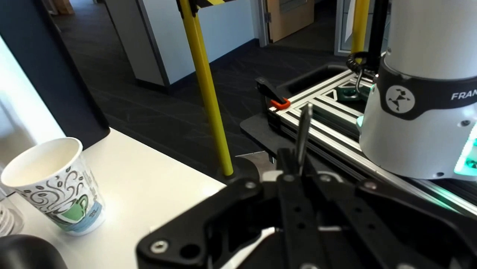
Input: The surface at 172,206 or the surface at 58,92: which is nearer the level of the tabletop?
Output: the surface at 172,206
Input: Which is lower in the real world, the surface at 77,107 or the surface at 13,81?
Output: the surface at 77,107
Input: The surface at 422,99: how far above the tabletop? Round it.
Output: around 5 inches
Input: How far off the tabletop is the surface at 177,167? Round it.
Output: around 0 inches
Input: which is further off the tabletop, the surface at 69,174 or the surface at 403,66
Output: the surface at 403,66
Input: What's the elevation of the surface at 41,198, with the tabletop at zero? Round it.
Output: around 3 inches
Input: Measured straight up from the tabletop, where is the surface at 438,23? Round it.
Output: around 8 inches
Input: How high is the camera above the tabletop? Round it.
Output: around 12 inches
